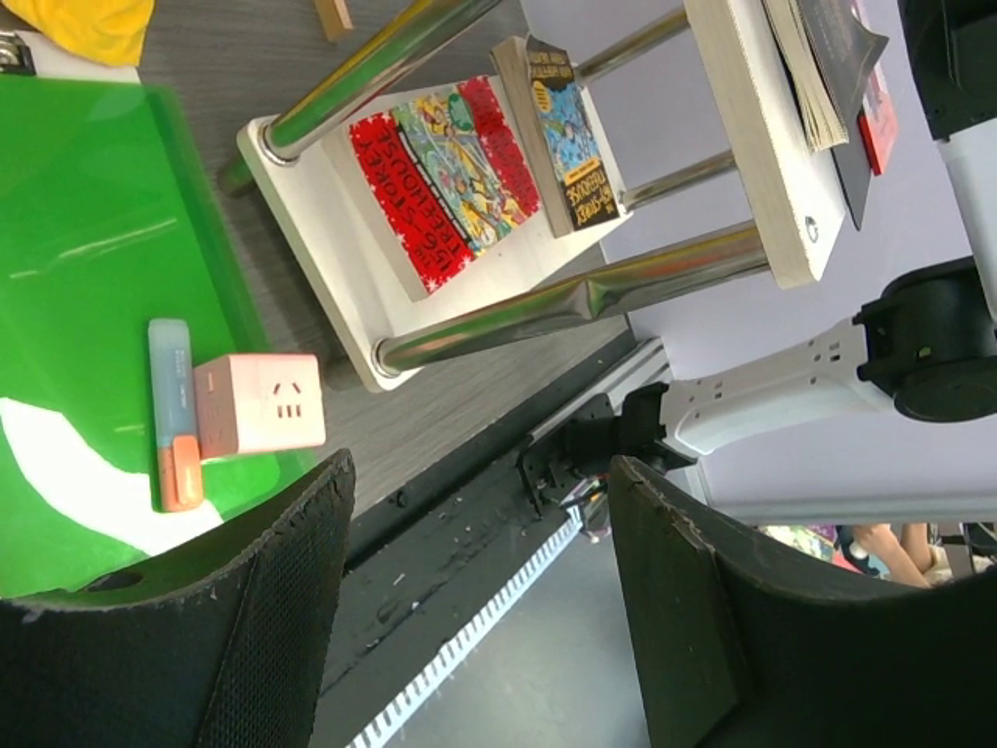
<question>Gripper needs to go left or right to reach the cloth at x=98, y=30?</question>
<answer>To bring the tool in line with the cloth at x=98, y=30, nudge it left.</answer>
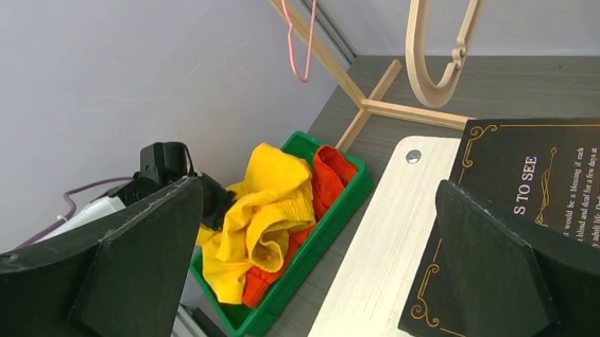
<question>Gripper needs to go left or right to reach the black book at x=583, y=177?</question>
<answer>To bring the tool in line with the black book at x=583, y=177, nudge it right.</answer>
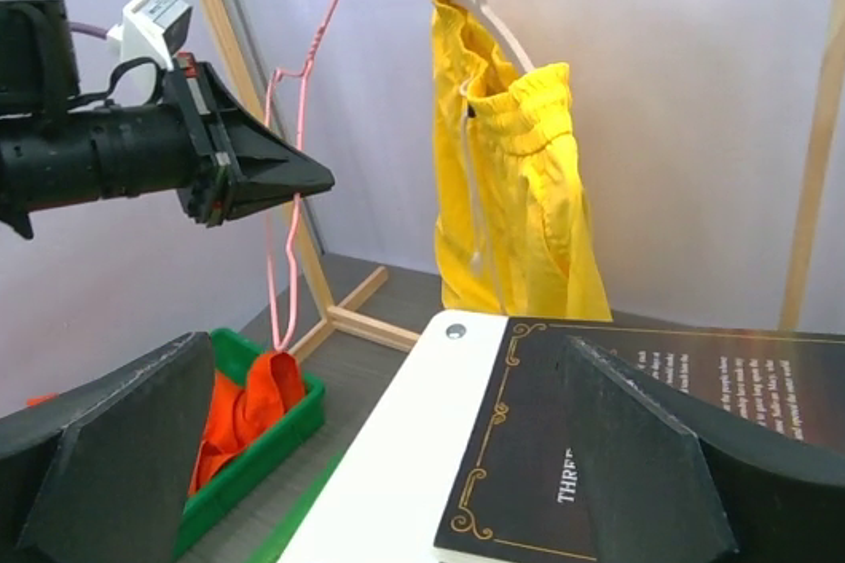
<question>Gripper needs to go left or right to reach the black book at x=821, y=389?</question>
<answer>To bring the tool in line with the black book at x=821, y=389, nudge it right.</answer>
